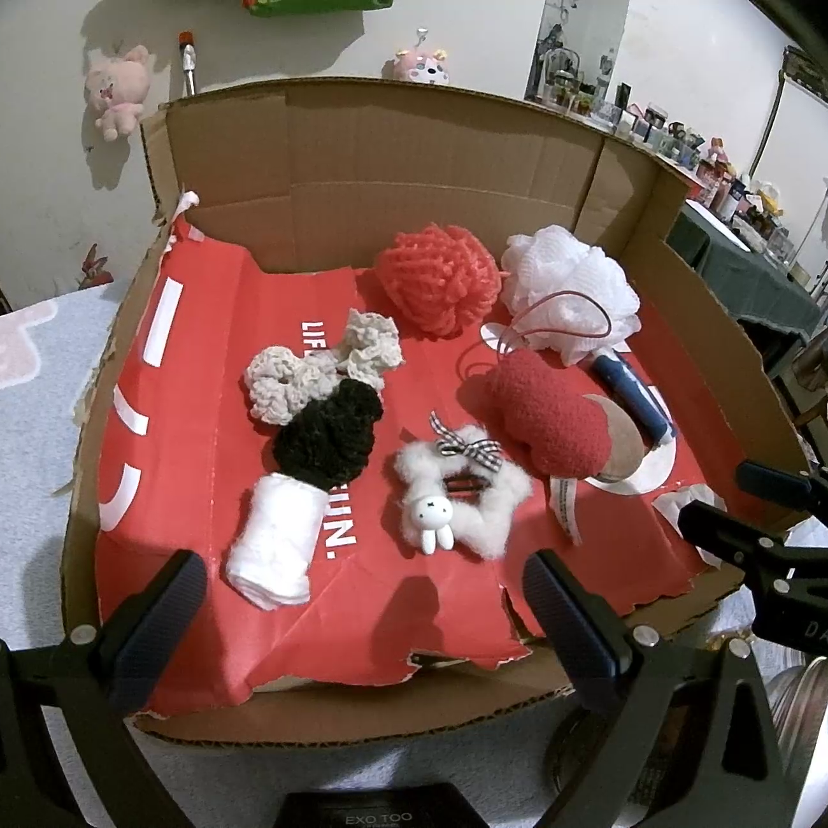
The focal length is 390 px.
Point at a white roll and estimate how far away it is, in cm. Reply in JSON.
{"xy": [272, 556], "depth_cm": 12.8}
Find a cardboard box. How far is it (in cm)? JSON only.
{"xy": [311, 174], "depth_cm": 19.3}
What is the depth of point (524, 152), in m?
0.187
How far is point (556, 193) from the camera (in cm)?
21.4
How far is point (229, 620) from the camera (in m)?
0.129
